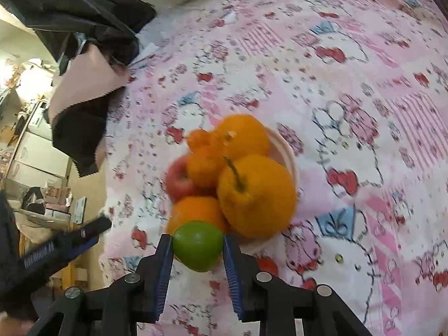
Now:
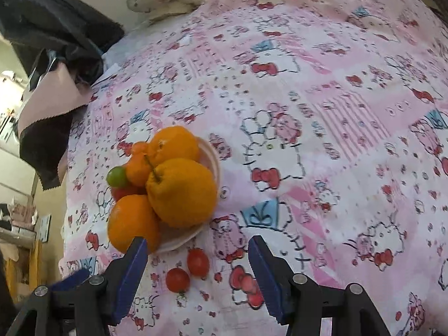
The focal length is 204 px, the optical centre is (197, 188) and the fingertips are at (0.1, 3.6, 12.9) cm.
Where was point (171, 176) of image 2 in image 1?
[255, 183]
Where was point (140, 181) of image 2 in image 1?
[206, 181]
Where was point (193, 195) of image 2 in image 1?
[276, 204]
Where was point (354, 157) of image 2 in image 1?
[427, 167]
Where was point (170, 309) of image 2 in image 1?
[230, 320]
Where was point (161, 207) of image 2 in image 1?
[240, 217]
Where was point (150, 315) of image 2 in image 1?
[206, 325]
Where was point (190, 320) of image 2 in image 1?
[252, 332]
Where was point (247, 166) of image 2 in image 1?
[322, 165]
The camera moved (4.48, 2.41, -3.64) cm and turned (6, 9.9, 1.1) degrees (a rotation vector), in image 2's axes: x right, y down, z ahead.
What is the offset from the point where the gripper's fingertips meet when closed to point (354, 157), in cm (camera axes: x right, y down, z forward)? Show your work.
Match in image 1: (427, 167)
Lens distortion: too large to triangulate
Depth ≈ 19.3 cm
Right of the camera ≈ 19.4 cm
Down from the camera ≈ -3.8 cm
From the fingertips = (right, down, depth) − fingertips = (19.4, -3.8, 19.3) − (0.1, 3.6, 12.9) = (19.3, -7.4, 6.4) cm
Between the fingers? no
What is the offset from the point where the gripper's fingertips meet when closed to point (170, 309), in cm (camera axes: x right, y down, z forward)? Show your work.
Match in image 1: (230, 320)
Lens distortion: too large to triangulate
Depth ≈ 23.7 cm
Right of the camera ≈ -3.6 cm
Down from the camera ≈ 16.4 cm
From the fingertips = (right, down, depth) − fingertips = (-3.6, 16.4, 23.7) − (0.1, 3.6, 12.9) = (-3.7, 12.8, 10.8) cm
Between the fingers? no
